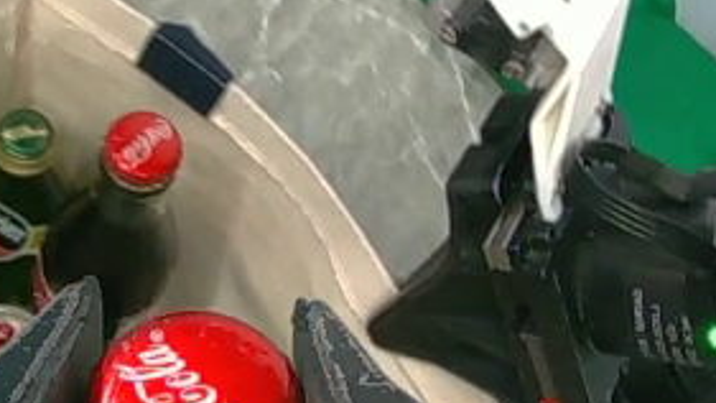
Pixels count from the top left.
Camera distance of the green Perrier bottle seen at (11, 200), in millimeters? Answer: ~470 mm
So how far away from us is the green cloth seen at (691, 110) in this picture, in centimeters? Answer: ~76.8 cm
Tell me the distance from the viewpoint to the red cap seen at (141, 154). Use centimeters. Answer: ~34.0 cm
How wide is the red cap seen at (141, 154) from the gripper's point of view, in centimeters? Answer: ~2.7 cm
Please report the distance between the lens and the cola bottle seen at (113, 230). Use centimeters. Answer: ~38.0 cm
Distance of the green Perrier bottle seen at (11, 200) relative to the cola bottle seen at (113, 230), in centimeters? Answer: ~10.9 cm
